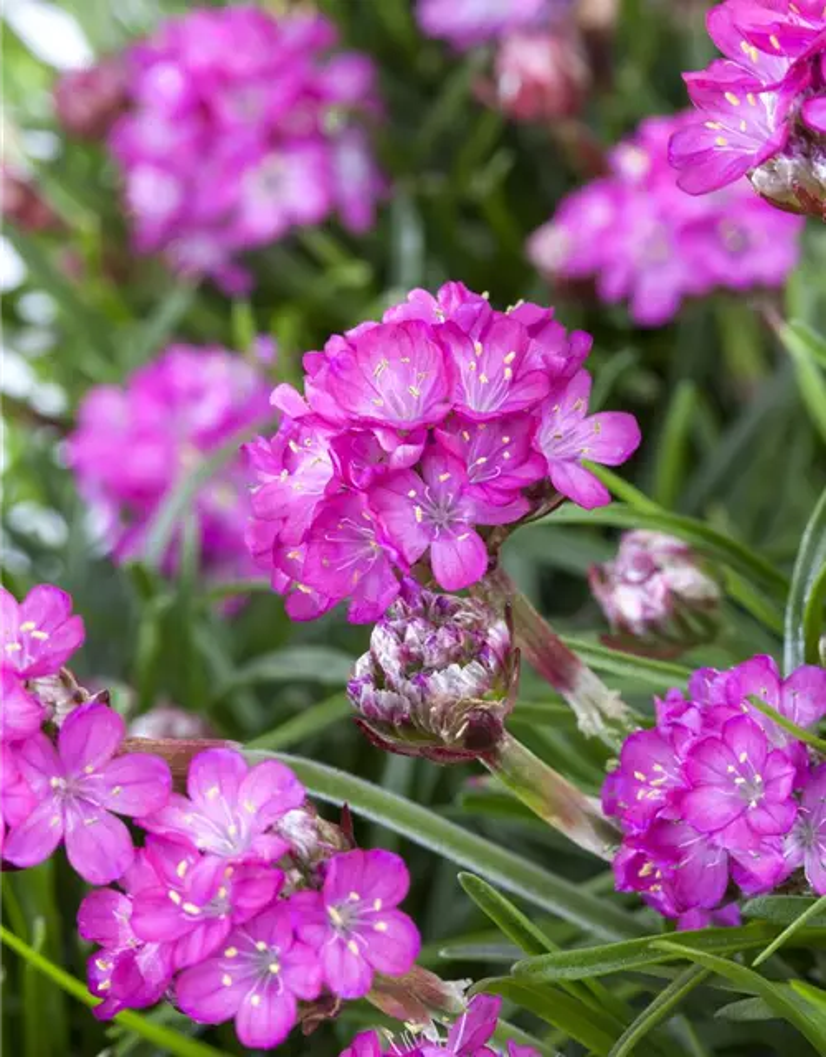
Give me the range from the camera to the pink flower at pixel (230, 808). Use cm.

14 cm from the camera.

How far would I have to move to get from the clustered florets at pixel (423, 448) to the narrow green leaf at pixel (463, 846) in a straight line in cm?

Around 3 cm, point to point.

Given 39 cm, is the narrow green leaf at pixel (463, 846) nearer the camera than that? Return a boolean.

True

need distance the green plant stem at pixel (552, 796) to the pink flower at pixel (230, 808)
Use cm.

About 2 cm apart.

How far from the camera would you say the flower bud at pixel (436, 677) is in cm?

The flower bud at pixel (436, 677) sits about 14 cm away.

